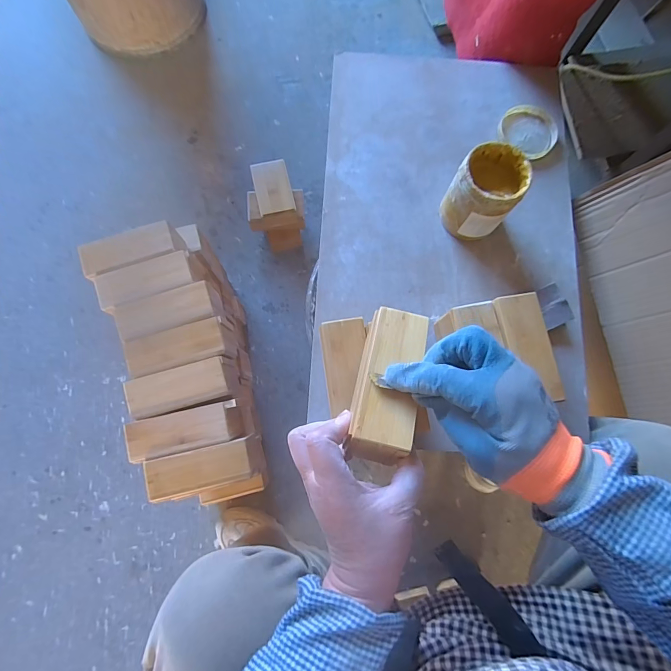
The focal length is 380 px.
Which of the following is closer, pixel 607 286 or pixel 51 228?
pixel 607 286

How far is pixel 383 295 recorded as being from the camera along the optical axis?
1.693ft

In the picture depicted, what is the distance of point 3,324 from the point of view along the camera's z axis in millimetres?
880

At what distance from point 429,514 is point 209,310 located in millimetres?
645

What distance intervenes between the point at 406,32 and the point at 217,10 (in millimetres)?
554

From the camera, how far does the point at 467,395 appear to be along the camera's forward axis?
26.7cm

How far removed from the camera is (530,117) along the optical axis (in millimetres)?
584

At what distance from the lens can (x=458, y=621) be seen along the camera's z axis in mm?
426

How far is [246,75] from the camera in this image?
1.062 metres

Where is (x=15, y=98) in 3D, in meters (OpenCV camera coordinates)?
(-0.851, -0.631, 1.019)

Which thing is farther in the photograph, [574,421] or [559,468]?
[574,421]

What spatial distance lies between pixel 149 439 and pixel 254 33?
1.176 metres

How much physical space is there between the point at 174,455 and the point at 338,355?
24.4cm

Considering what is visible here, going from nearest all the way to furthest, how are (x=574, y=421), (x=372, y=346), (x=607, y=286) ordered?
(x=372, y=346) → (x=574, y=421) → (x=607, y=286)

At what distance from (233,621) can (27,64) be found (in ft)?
4.669

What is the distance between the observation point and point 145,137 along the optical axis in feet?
3.265

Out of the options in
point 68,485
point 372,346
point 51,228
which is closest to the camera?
point 372,346

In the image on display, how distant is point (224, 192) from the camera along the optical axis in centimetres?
96.5

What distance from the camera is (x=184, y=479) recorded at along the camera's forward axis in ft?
1.525

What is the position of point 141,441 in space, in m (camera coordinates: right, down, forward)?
(-0.240, 0.131, 0.473)

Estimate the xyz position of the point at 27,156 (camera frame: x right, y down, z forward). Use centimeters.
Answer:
(-80.0, -46.3, 99.2)

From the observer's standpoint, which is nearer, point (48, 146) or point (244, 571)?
point (244, 571)

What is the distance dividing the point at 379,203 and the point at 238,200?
532 mm
